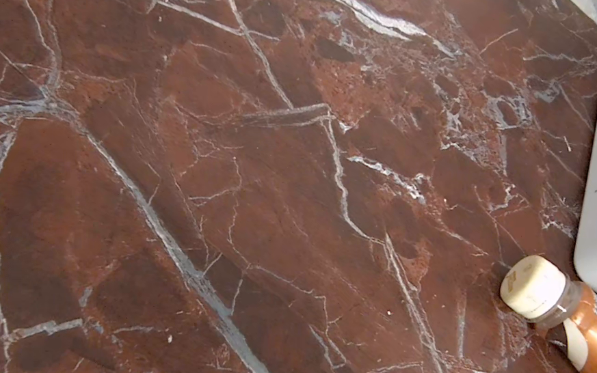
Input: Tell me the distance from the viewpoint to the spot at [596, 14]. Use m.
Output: 0.475 m
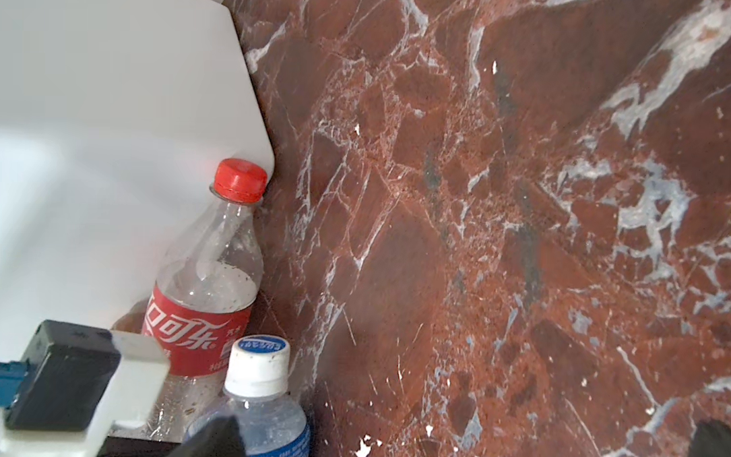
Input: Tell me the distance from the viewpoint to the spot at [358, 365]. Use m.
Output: 0.263 m
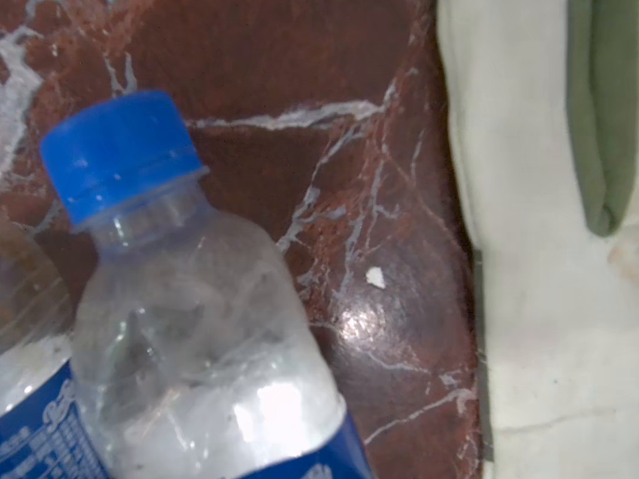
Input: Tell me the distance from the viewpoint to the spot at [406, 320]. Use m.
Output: 0.133 m
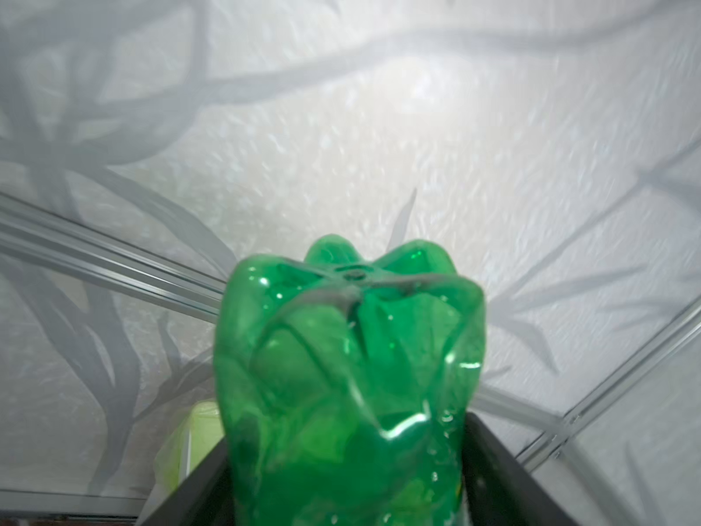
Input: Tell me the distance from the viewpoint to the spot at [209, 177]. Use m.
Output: 0.292 m
